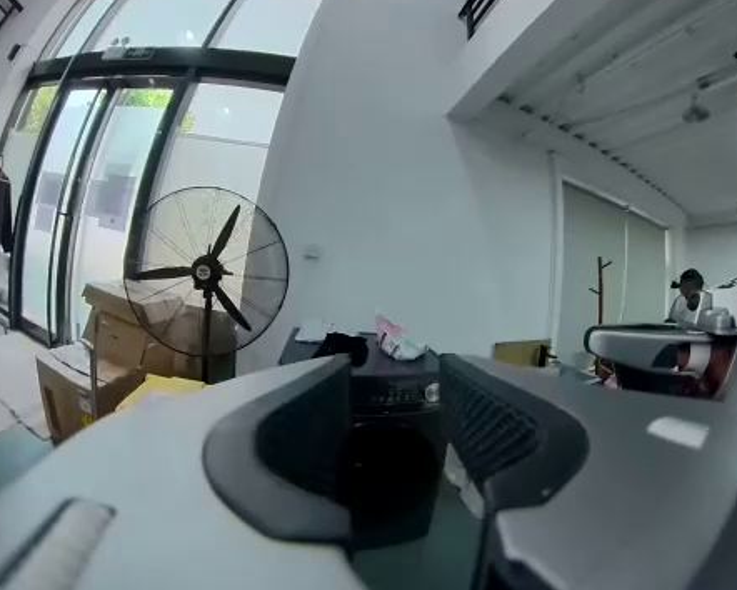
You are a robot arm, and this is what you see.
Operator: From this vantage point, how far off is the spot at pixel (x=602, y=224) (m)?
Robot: roughly 2.03 metres
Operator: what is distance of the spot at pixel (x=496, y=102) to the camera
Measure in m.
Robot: roughly 1.41 metres
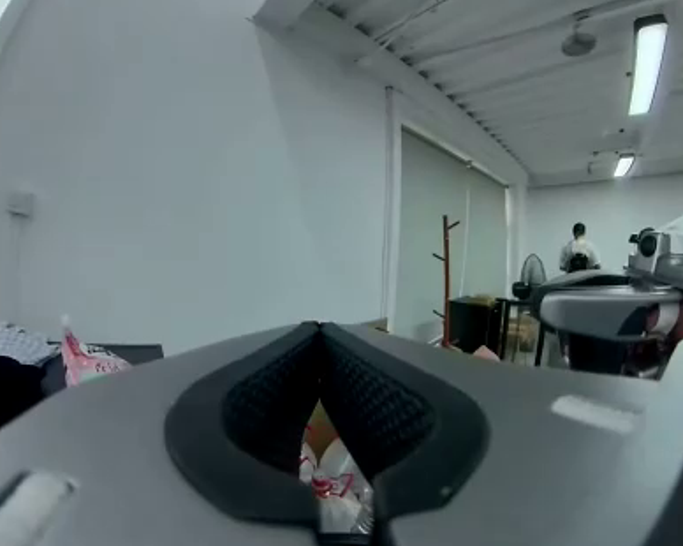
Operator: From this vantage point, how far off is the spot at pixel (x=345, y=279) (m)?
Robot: roughly 1.55 metres
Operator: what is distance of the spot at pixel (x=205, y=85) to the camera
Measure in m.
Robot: roughly 0.84 metres
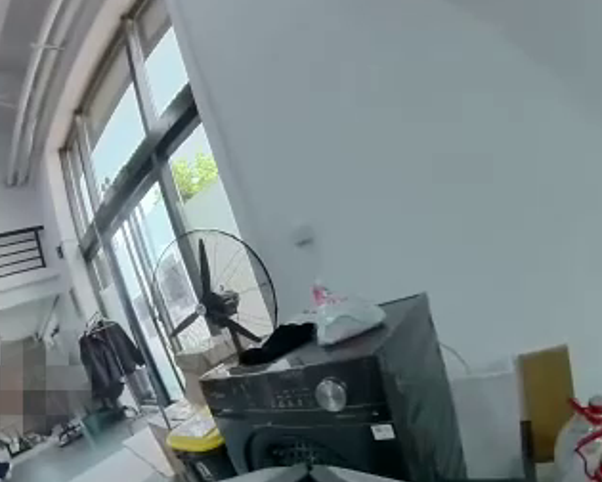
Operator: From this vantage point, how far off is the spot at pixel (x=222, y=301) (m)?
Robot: roughly 1.38 metres
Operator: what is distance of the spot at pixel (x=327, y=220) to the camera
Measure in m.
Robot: roughly 1.31 metres
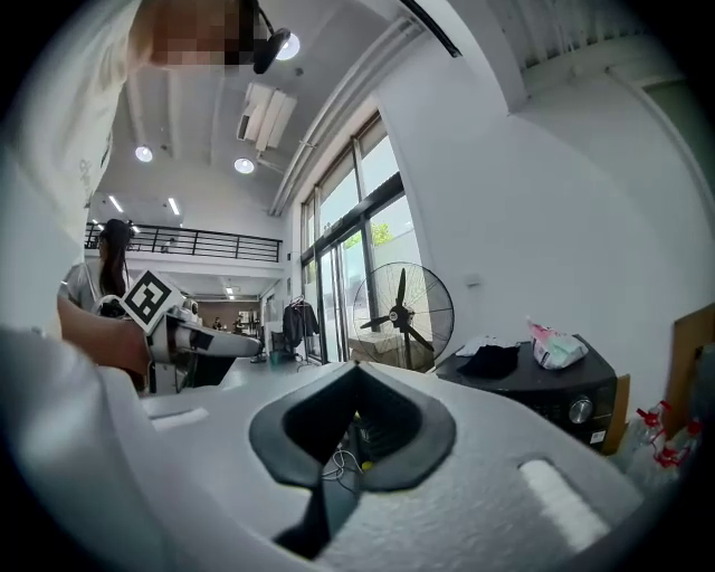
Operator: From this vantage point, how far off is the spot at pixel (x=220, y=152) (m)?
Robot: roughly 3.12 metres
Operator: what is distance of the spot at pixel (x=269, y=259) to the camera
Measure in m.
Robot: roughly 4.71 metres
